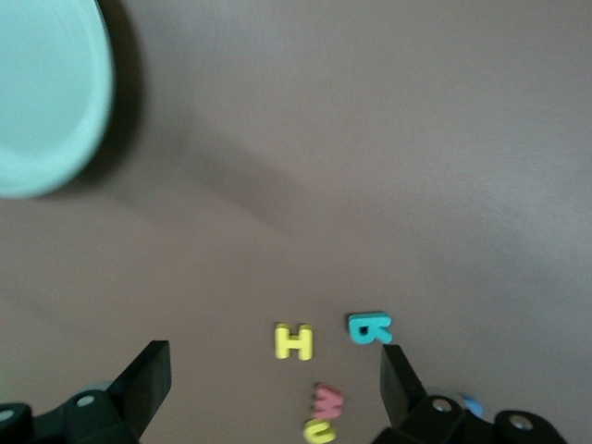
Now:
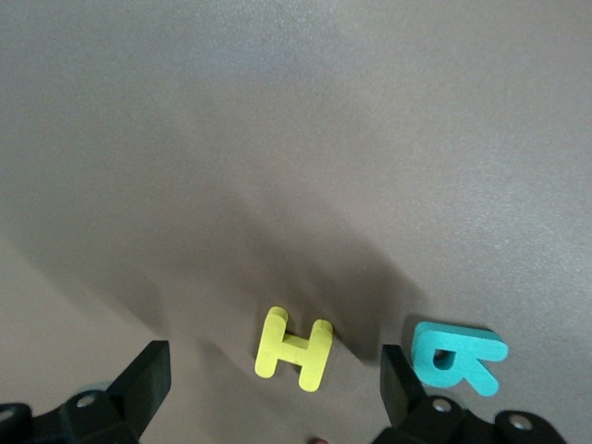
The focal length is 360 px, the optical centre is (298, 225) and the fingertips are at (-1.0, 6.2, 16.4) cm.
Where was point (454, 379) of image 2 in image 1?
[370, 339]
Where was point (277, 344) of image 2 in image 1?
[285, 341]
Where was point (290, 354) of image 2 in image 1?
[292, 345]
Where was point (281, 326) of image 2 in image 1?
[285, 332]
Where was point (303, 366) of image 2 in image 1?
[300, 349]
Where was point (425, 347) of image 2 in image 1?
[354, 326]
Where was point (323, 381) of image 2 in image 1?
[313, 354]
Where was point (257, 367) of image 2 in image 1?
[276, 354]
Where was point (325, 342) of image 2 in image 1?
[308, 335]
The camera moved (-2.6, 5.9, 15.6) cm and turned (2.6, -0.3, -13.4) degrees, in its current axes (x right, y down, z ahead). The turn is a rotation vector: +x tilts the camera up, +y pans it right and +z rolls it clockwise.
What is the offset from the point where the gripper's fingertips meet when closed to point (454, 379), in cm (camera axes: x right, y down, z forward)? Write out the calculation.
In image 1: (370, 339)
Lens distortion: small
Corrected for the turn = (370, 339) rotated by (-2.6, 0.3, 13.4) degrees = (342, 371)
Shift in x = 342 - 454 = -112 px
Pixels from centre = 342 - 298 = 44 px
Depth = (focal length * move right - pixels from centre * move ahead) / shift = (360 * (-2.6) - 44 * 15.6) / (-112) = (-936 - 686.4) / (-112) = -1622.4 / (-112) = 14.5 cm
Right of the camera = (x - centre x) * depth / focal length = (454 - 298) * 14.5 / 360 = 6.3 cm
Down from the camera = (y - centre y) * depth / focal length = (379 - 225) * 14.5 / 360 = 6.2 cm
From the fingertips = (right, down, depth) - fingertips = (6.3, 6.2, 14.5) - (-1.0, 6.2, 16.4) = (7.3, 0.0, -1.9) cm
Between the fingers? no
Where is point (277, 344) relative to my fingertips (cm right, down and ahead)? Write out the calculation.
In image 1: (285, 341)
Lens distortion: small, but the parallax is too slight for a reliable depth
Depth by eye ~ 15.4 cm
Right of the camera = (x - centre x) * depth / focal length = (277 - 298) * 15.4 / 360 = -0.9 cm
Down from the camera = (y - centre y) * depth / focal length = (344 - 225) * 15.4 / 360 = 5.1 cm
From the fingertips = (right, down, depth) - fingertips = (-0.9, 5.1, 15.4) - (-1.0, 6.2, 16.4) = (0.1, -1.1, -1.0) cm
Between the fingers? maybe
